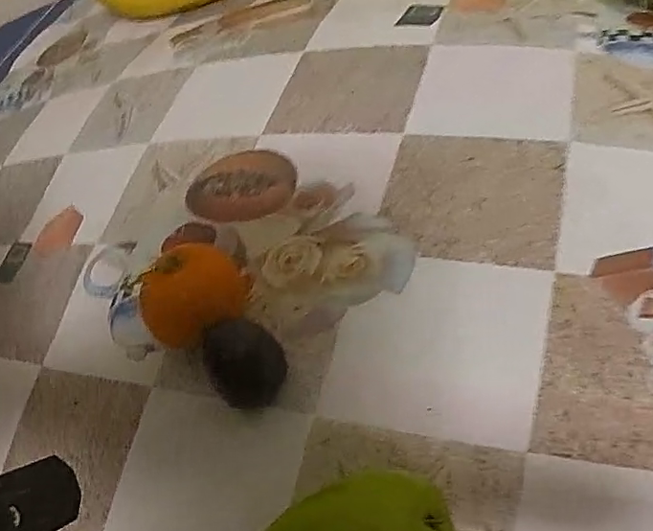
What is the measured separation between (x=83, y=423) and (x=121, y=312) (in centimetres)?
4.7

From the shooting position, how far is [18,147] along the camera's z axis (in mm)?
353

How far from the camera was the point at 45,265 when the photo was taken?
0.27m

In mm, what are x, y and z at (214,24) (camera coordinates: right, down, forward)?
(-74, -157, 353)

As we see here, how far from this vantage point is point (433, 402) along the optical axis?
16.8 centimetres

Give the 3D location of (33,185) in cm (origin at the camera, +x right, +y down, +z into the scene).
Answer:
(-17.2, -5.5, 31.6)

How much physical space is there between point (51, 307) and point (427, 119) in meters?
0.18

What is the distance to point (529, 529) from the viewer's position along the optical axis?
138 mm

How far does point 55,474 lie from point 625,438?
158 mm

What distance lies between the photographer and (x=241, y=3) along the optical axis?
36.2 cm

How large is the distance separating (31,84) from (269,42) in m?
0.23

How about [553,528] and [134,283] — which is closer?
[553,528]

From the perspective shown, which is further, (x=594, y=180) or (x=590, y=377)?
(x=594, y=180)

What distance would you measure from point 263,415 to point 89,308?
0.10 m

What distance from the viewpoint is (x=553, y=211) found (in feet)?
0.64

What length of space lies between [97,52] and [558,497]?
0.41 m

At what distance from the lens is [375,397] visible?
0.575 feet

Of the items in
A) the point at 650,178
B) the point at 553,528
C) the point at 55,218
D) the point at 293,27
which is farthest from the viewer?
the point at 293,27

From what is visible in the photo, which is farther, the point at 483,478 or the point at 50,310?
the point at 50,310

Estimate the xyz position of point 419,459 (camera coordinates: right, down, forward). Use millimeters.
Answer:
(26, 55, 160)

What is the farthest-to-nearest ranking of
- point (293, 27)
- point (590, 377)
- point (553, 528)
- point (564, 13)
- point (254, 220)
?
point (293, 27)
point (564, 13)
point (254, 220)
point (590, 377)
point (553, 528)

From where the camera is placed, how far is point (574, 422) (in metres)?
0.15

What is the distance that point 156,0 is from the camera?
0.38m
